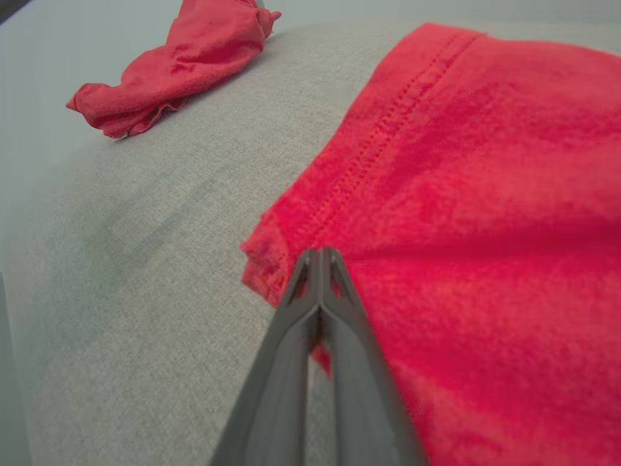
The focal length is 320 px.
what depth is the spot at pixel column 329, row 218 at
Approx. 11.4 centimeters.

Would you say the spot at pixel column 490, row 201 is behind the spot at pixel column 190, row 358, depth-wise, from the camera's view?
No.

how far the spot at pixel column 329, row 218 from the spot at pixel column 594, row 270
Approx. 7.7 centimeters.

